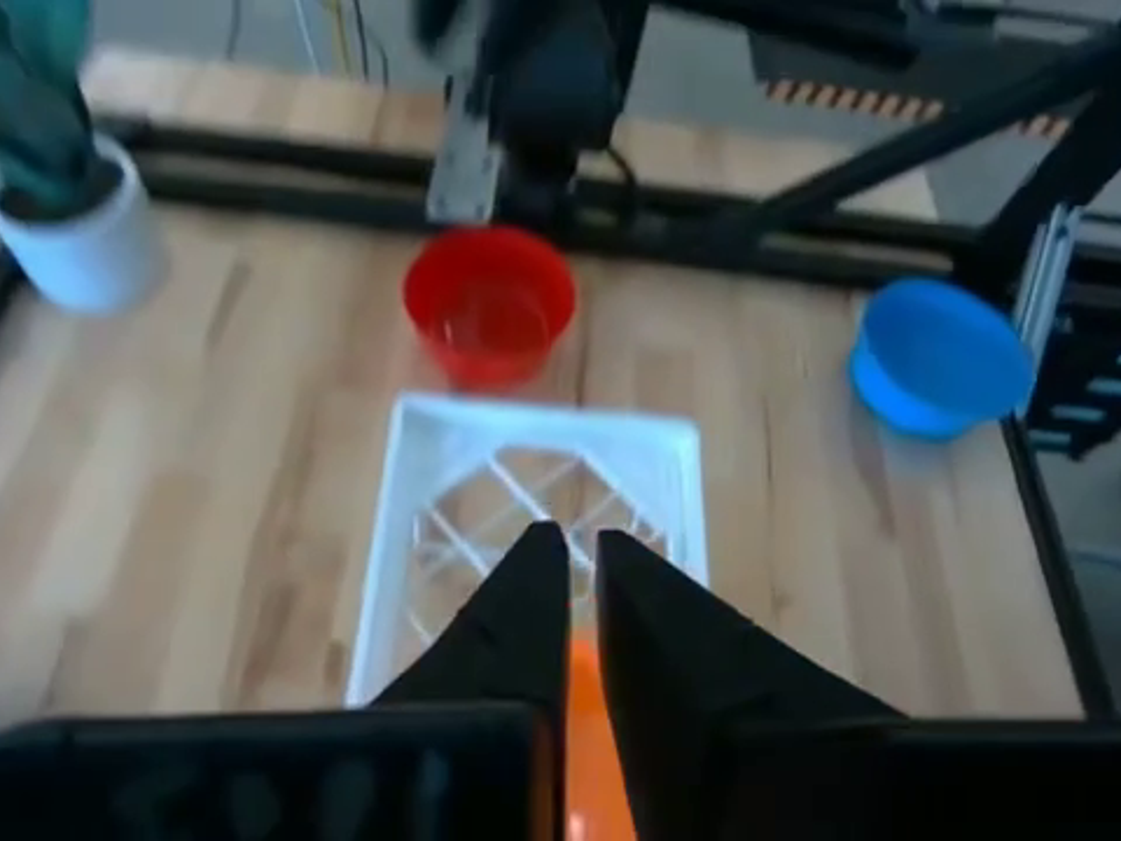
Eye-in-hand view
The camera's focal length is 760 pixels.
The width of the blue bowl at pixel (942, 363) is 12 centimeters.
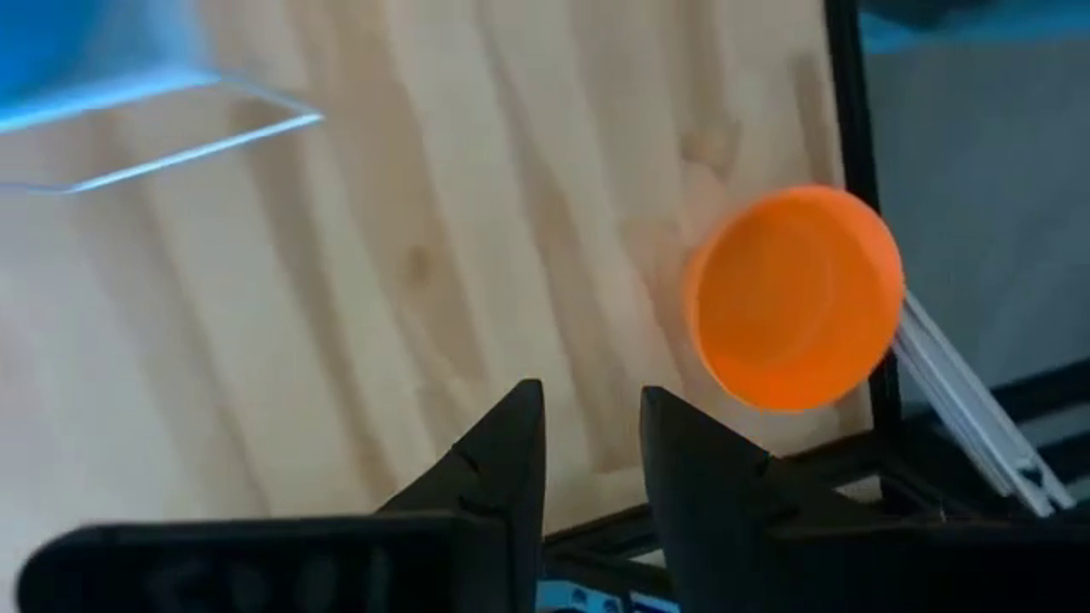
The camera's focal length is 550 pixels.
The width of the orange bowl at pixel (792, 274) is 12 centimeters.
